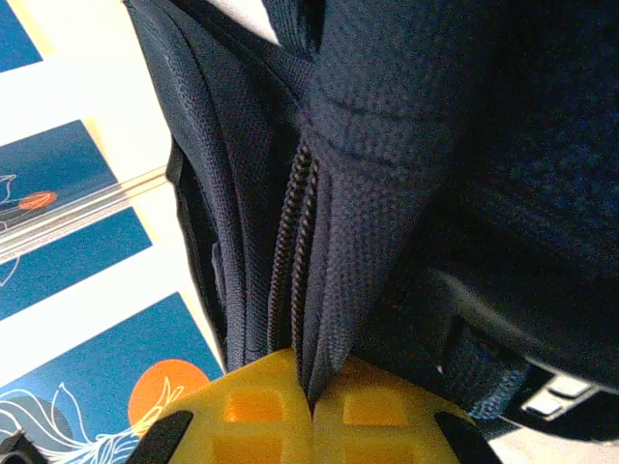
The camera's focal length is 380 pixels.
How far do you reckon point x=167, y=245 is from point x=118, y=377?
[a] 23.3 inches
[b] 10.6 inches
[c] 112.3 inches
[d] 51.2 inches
[b] 10.6 inches
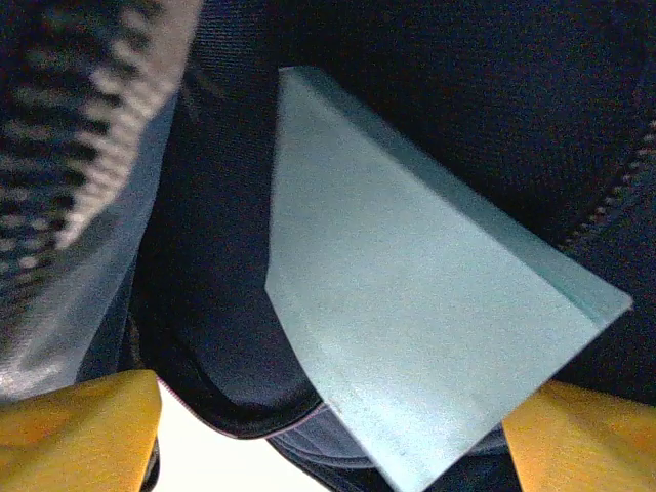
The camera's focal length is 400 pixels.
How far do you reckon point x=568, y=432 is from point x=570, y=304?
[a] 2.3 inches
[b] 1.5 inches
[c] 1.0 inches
[c] 1.0 inches
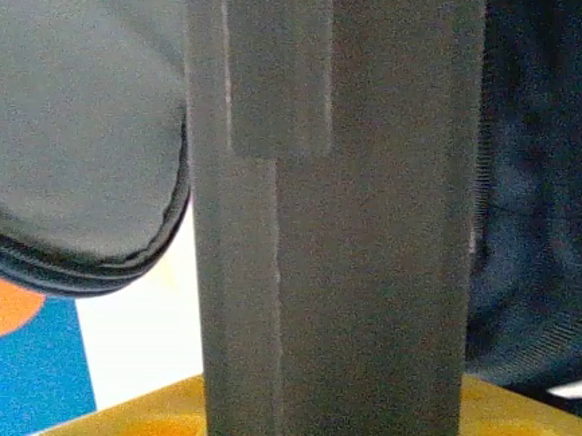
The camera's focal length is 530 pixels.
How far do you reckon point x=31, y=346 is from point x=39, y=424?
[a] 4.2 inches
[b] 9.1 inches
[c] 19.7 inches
[a] 4.2 inches
